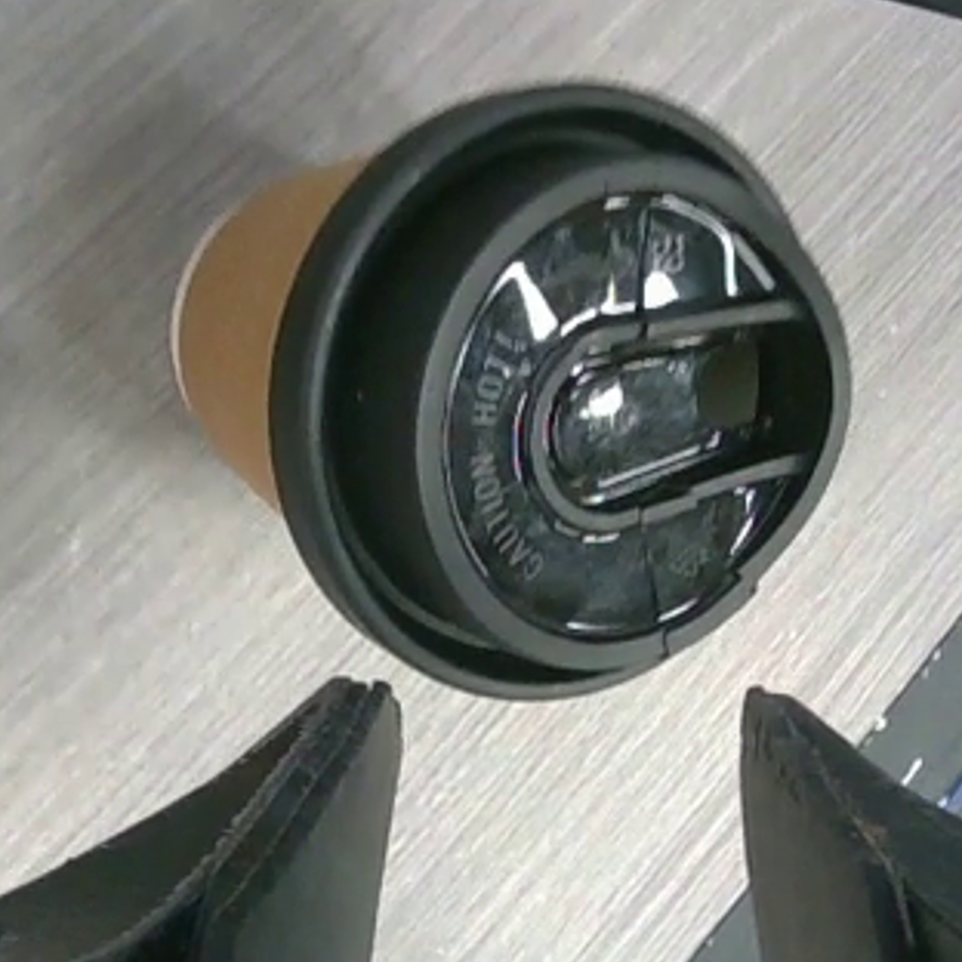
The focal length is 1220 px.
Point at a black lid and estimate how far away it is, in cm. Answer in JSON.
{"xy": [562, 396], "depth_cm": 15.8}
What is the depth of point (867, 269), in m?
0.336
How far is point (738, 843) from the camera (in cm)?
36.6
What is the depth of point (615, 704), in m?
0.321
